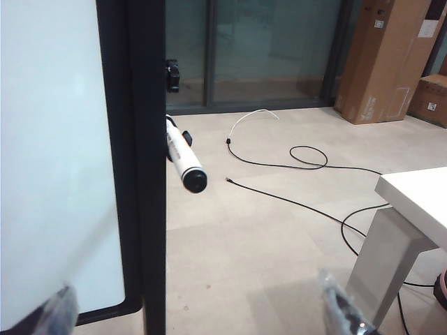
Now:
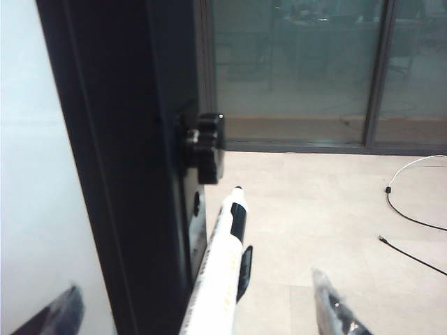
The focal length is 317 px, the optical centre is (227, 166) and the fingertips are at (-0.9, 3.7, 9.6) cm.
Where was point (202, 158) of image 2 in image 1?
[175, 80]
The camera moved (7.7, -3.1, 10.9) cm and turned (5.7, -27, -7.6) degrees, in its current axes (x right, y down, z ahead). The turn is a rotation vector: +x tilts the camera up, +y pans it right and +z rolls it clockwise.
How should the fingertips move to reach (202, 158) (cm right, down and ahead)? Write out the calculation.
In image 1: (175, 80)
Lens distortion: small
With the camera's turn undone = (175, 80) rotated by (-5.7, 27, 7.6) degrees = (338, 115)
Disparity in x = 338 - 202 = 136 px
Pixels from centre = 338 - 227 = 111 px
Depth = (focal length * move right - pixels from centre * move ahead) / disparity = (317 * 7.7 - 111 * 10.9) / 136 = (2440.9 - 1209.9) / 136 = 1231 / 136 = 9.1 cm
Right of the camera = (x - centre x) * depth / focal length = (202 - 227) * 9.1 / 317 = -0.7 cm
Down from the camera = (y - centre y) * depth / focal length = (158 - 166) * 9.1 / 317 = -0.2 cm
Offset = (right, down, depth) - fingertips = (-0.7, -0.2, 9.1) - (-0.9, 3.7, 9.6) = (0.2, -3.9, -0.5) cm
Between the fingers? no
